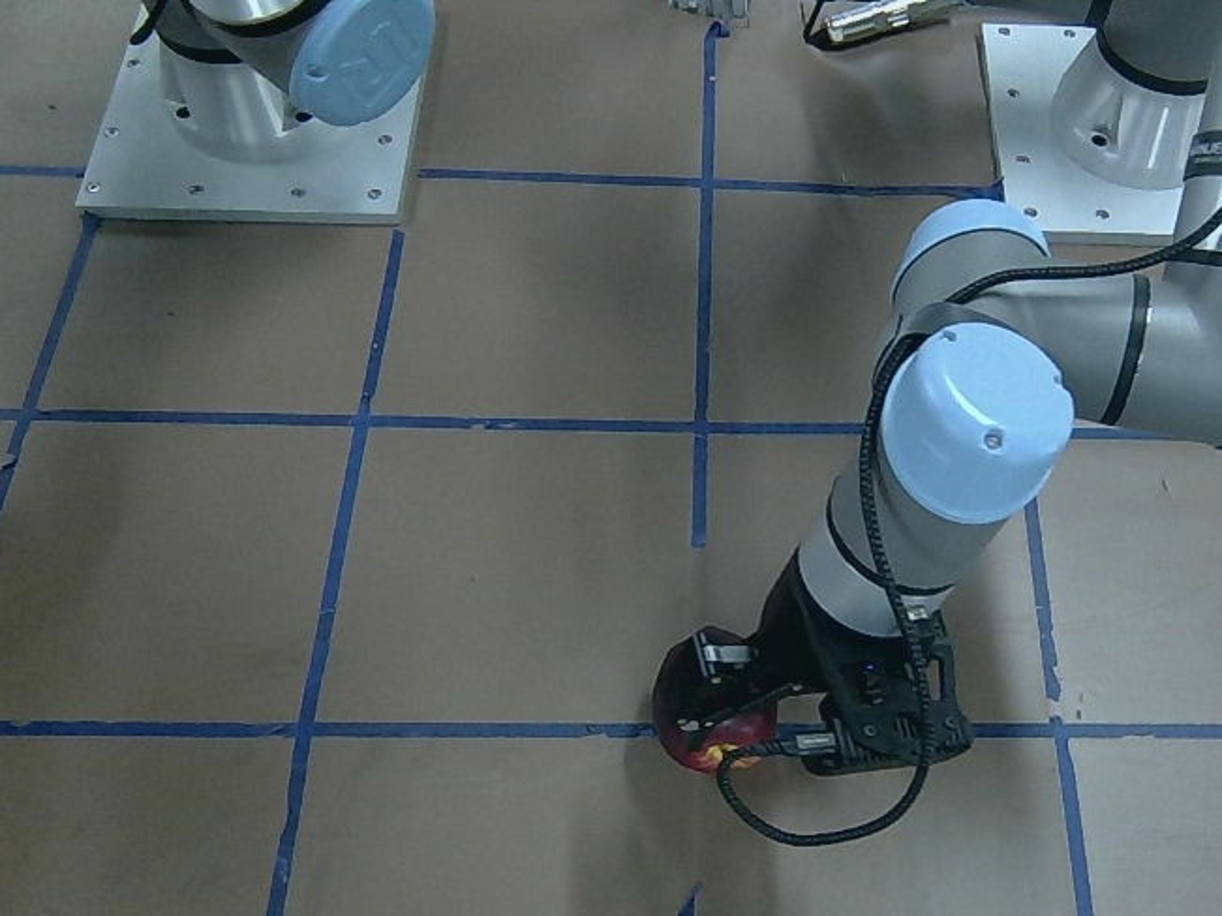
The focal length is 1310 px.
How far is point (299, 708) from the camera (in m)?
0.85
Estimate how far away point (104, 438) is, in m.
0.94
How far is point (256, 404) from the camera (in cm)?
96.0
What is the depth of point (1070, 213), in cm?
108.2
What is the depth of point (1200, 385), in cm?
61.4
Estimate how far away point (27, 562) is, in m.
0.90
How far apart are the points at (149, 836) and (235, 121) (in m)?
0.57
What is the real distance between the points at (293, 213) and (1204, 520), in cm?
74.8
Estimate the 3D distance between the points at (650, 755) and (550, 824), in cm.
7.5
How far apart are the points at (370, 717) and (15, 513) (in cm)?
30.5
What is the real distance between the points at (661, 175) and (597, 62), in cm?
14.7
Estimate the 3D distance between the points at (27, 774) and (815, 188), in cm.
71.7
